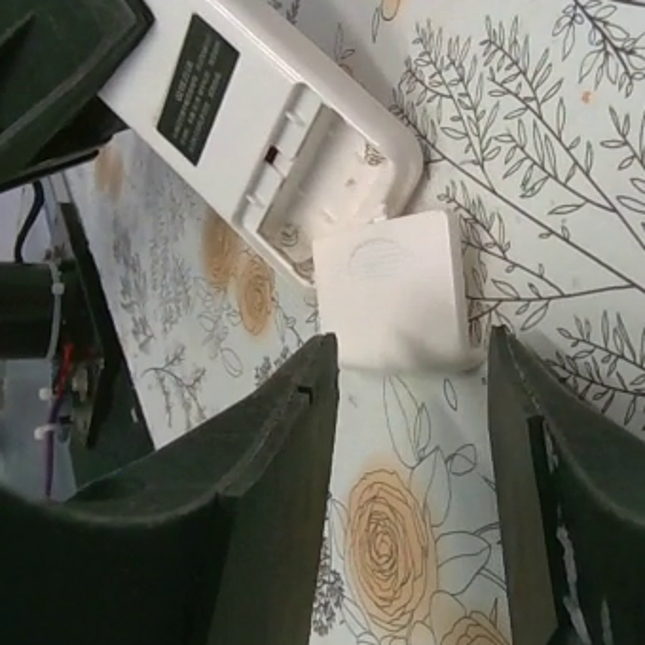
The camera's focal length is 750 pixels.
Input: Gripper pointing at the black label located at (205, 57) with under 2.6 centimetres of offset from its axis?
Output: no
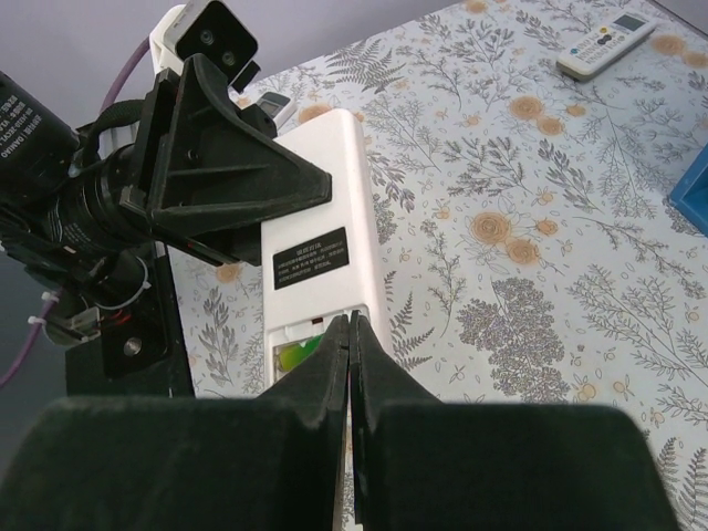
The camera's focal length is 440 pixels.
Input: Gripper pointing at the green battery located at (291, 354) with under 2 centimetres of offset from its axis?
Output: no
